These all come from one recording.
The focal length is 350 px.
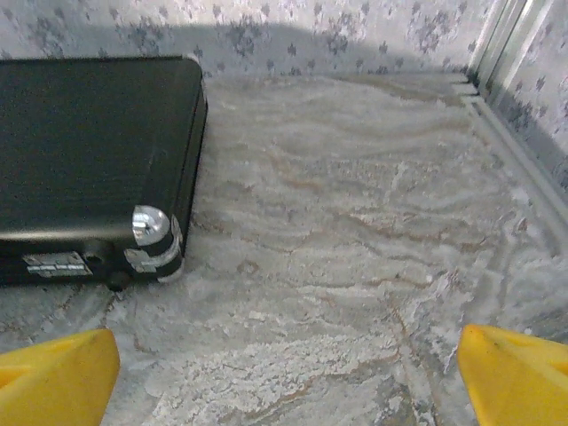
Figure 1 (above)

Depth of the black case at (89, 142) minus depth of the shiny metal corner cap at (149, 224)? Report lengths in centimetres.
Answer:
Approx. 3.7 centimetres.
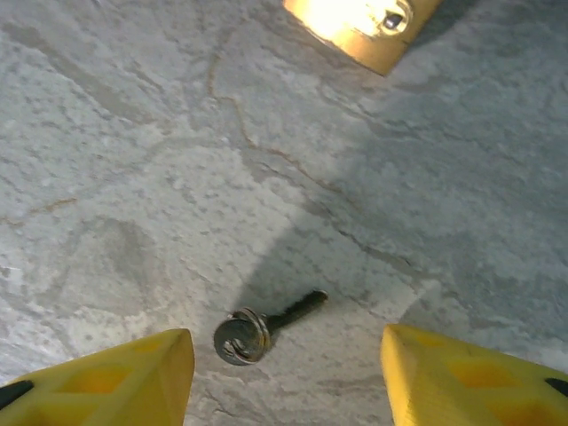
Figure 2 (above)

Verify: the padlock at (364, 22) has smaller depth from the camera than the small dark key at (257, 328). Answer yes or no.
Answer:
Yes.
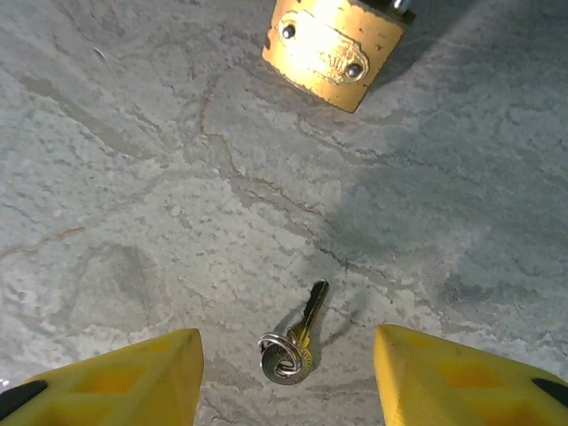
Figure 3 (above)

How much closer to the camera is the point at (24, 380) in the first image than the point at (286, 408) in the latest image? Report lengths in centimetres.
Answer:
4.2 centimetres.
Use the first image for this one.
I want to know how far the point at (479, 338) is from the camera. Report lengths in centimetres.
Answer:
Approx. 8.5 centimetres.
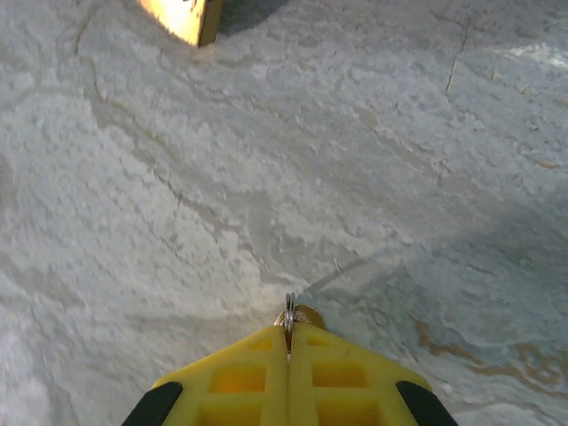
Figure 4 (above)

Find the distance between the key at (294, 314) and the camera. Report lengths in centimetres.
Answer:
Approx. 9.9 centimetres.
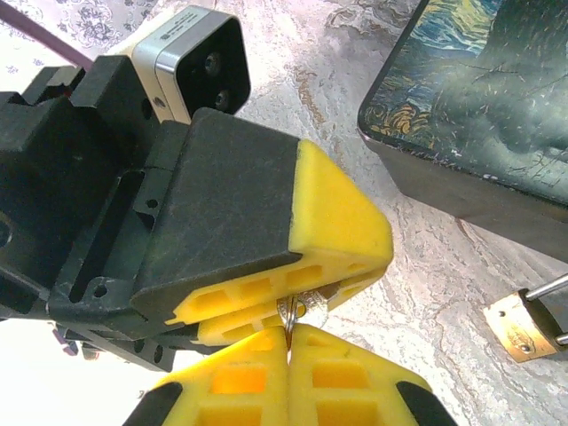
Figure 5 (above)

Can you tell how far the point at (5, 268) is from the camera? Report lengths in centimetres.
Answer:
Approx. 7.3 centimetres.
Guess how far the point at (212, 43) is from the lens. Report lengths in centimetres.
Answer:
Approx. 13.6 centimetres.
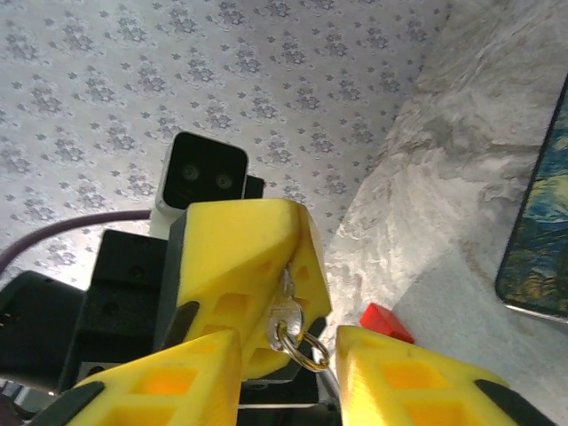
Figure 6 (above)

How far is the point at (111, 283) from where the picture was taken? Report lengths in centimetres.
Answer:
Approx. 14.2 centimetres.
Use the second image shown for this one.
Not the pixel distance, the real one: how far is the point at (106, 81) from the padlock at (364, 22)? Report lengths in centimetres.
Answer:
Approx. 6.8 centimetres.
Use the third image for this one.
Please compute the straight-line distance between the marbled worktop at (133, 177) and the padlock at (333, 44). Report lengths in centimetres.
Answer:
Approx. 6.9 centimetres.
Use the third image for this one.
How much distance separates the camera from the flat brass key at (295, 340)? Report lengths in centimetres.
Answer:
Approx. 10.4 centimetres.
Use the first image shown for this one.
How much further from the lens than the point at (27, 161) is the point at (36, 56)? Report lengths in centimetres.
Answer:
Approx. 20.4 centimetres.
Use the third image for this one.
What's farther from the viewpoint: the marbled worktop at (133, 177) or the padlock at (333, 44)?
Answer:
The marbled worktop.
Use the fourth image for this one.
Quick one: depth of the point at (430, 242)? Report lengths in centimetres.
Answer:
Approx. 9.5 centimetres.
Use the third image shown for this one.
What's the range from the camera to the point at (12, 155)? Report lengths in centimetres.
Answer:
Approx. 10.8 centimetres.
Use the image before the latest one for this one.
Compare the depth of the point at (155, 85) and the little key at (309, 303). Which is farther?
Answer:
The point at (155, 85).
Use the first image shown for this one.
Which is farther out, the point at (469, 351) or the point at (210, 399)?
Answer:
The point at (210, 399).
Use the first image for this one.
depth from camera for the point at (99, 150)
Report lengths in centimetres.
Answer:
Approx. 21.9 centimetres.
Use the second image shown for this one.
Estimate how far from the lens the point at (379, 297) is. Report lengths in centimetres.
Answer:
Approx. 9.3 centimetres.
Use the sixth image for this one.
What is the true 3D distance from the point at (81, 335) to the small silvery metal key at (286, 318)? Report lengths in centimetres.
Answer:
Approx. 8.5 centimetres.
